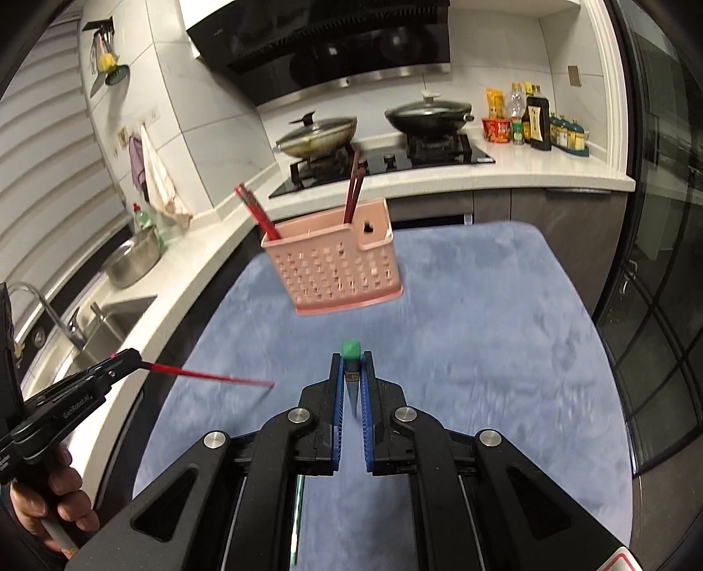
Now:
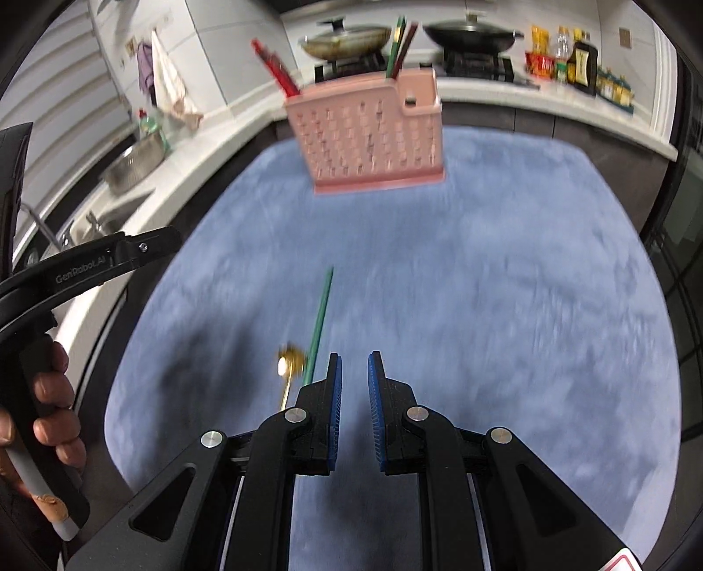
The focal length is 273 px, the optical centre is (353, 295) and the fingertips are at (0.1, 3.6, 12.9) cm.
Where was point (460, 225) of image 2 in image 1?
[413, 338]
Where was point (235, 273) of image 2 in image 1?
[239, 385]
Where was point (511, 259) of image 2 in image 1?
[454, 364]
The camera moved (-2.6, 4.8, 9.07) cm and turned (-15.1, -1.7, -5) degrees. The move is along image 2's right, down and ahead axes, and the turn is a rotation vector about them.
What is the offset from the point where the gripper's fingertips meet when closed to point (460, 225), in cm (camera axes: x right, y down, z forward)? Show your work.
Same point in image 1: (413, 338)
Lens distortion: too large to triangulate
Depth by eye ≈ 28.0 cm
Right of the camera ≈ 11.9 cm
Down from the camera ≈ -7.8 cm
From the fingertips = (right, down, depth) - fingertips = (11.9, -7.8, 28.0) - (0.1, 3.6, 12.9) = (11.8, -11.4, 15.1) cm
If I closed now, would that point be between the fingertips? no
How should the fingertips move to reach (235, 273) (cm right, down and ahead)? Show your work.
Same point in image 1: (239, 385)
Lens distortion: too large to triangulate
Depth by eye ≈ 31.5 cm
Right of the camera ≈ -14.6 cm
Down from the camera ≈ -2.8 cm
From the fingertips = (right, down, depth) - fingertips = (-14.6, -2.8, 31.5) - (0.1, 3.6, 12.9) = (-14.7, -6.4, 18.6) cm
If I closed now, would that point be between the fingertips? no
